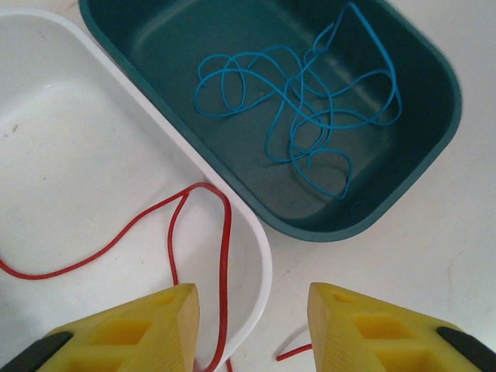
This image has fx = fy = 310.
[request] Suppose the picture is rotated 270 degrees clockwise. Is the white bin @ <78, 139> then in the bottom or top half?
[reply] bottom
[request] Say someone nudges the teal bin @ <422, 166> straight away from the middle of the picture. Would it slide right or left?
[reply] right
